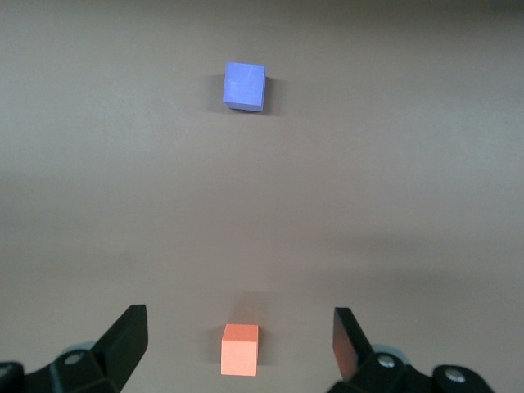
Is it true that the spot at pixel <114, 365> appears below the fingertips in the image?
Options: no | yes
yes
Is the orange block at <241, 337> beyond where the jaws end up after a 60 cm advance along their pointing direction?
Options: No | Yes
No
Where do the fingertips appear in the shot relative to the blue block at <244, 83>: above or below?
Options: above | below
below
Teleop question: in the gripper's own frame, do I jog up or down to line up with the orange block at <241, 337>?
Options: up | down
down
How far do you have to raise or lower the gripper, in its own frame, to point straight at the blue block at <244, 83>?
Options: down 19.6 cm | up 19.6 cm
up 19.6 cm
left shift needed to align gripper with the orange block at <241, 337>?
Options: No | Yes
Yes
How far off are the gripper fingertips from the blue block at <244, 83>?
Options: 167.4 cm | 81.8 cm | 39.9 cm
39.9 cm
